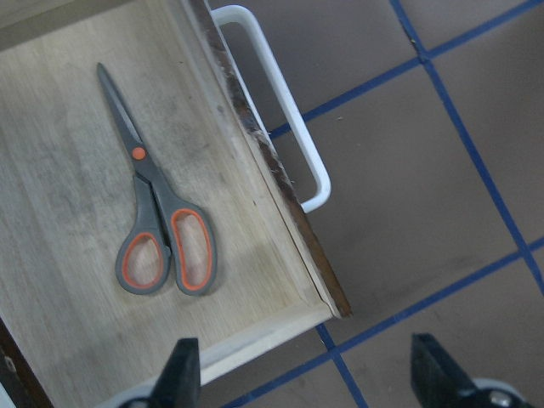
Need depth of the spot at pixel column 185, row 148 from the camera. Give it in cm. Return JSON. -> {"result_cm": 32}
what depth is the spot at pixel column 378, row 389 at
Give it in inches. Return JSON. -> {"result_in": 17}
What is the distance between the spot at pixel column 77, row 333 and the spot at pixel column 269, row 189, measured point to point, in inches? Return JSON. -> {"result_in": 7}
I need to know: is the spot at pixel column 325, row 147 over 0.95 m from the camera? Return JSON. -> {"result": false}
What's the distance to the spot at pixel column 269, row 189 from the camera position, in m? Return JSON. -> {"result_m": 0.29}
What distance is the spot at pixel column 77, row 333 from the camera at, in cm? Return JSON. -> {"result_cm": 30}
